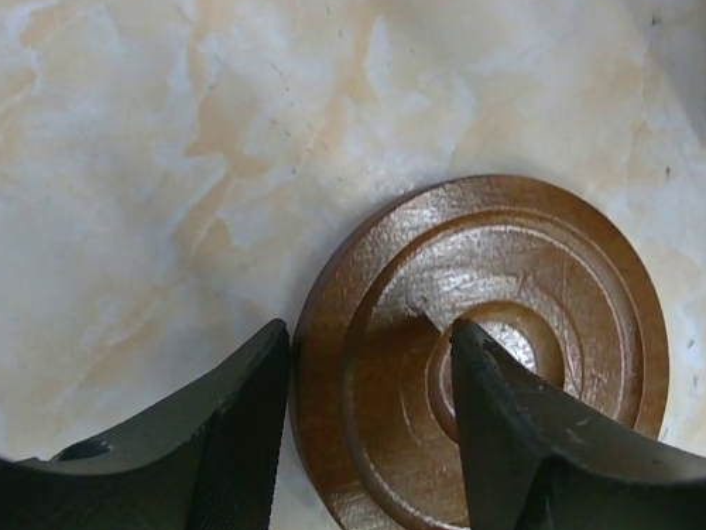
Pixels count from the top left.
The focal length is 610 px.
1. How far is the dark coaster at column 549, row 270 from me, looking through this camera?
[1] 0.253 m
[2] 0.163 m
2
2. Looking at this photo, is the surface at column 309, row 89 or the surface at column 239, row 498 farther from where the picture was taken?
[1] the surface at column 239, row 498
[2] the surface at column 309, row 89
2
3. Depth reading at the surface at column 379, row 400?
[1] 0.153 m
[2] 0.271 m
1
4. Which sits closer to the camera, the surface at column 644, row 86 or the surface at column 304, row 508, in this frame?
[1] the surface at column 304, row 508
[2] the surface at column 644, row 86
1
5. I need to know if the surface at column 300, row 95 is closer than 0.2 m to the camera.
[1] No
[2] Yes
2
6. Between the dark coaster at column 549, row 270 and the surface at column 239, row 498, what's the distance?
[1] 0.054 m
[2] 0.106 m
2
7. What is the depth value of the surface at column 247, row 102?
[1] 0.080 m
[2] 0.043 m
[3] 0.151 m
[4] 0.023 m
3
